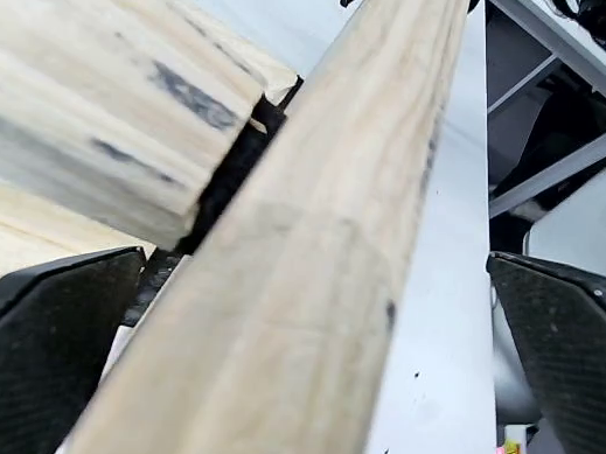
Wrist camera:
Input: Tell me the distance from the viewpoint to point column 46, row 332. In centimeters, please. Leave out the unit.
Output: 6.2
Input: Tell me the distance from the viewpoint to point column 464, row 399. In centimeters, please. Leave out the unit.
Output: 22.2
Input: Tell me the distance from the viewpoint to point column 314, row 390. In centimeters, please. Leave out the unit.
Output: 5.7
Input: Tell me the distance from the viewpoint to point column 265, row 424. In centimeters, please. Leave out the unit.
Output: 5.2
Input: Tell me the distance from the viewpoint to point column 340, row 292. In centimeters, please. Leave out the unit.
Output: 6.4
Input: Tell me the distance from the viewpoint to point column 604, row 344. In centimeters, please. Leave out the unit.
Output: 5.6
